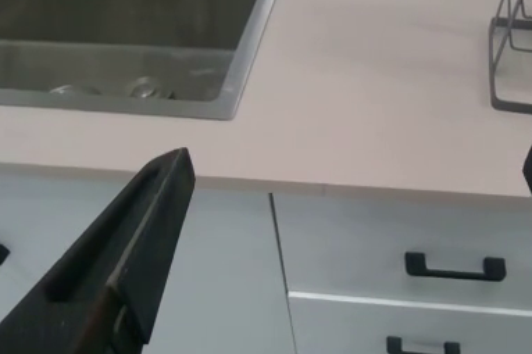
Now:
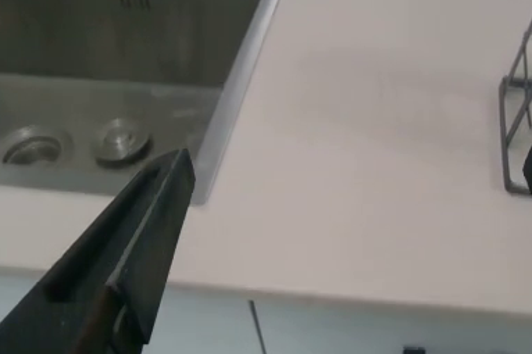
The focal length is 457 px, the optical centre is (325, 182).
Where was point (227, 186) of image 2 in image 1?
[249, 106]
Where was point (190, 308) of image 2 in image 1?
[215, 206]
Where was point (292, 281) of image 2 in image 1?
[308, 174]
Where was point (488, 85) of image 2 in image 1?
[478, 25]
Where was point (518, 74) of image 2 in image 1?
[503, 12]
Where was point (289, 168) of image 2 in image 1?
[302, 92]
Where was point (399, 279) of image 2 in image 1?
[399, 172]
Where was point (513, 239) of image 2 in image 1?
[497, 142]
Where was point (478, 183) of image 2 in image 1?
[468, 101]
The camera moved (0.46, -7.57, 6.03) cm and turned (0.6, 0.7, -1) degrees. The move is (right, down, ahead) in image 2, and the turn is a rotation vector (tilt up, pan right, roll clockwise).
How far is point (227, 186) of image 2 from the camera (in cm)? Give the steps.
Match in image 1: (249, 106)
Lens distortion: small
Corrected for the turn = (249, 106) rotated by (-0.6, -0.7, 1) degrees = (245, 109)
Parallax in y = 109 - 186 = -77 px
Pixels from centre = 109 - 182 = -73 px
Depth = (focal length * move down - pixels from centre * move ahead) / parallax = (457 * (-7.57) - (-73) * 6.03) / (-77) = (-3459.49 - (-440.19)) / (-77) = -3019.3 / (-77) = 39.2 cm
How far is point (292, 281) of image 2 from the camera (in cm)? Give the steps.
Match in image 1: (308, 174)
Lens distortion: small
Corrected for the turn = (308, 174) rotated by (-0.6, -0.7, 1) degrees = (303, 178)
Parallax in y = 178 - 281 = -103 px
Pixels from centre = 178 - 182 = -4 px
Depth = (focal length * move down - pixels from centre * move ahead) / parallax = (457 * (-7.57) - (-4) * 6.03) / (-103) = (-3459.49 - (-24.12)) / (-103) = -3435.37 / (-103) = 33.4 cm
